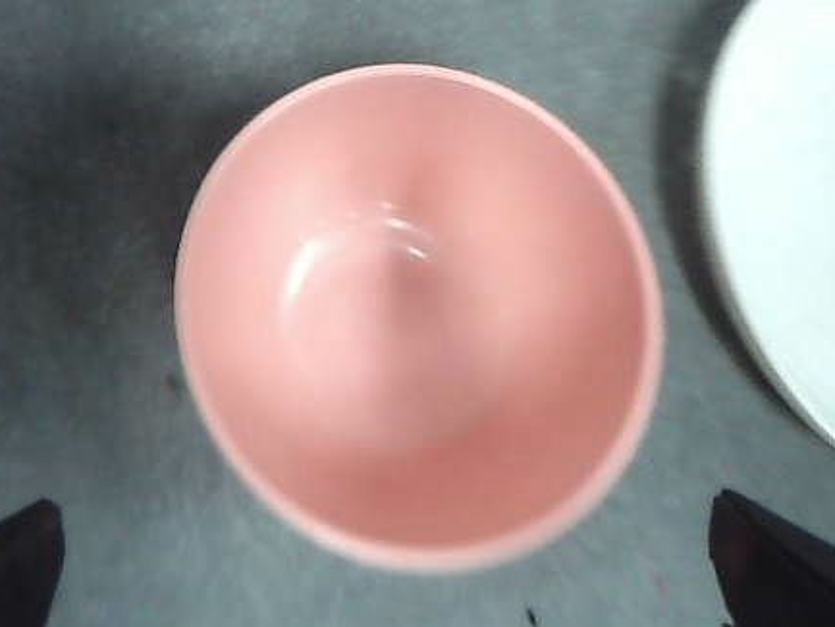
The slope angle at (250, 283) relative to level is 59 degrees.
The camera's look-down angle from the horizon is 70 degrees.
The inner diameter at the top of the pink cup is 0.11 metres.
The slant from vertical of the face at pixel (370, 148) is 25 degrees.
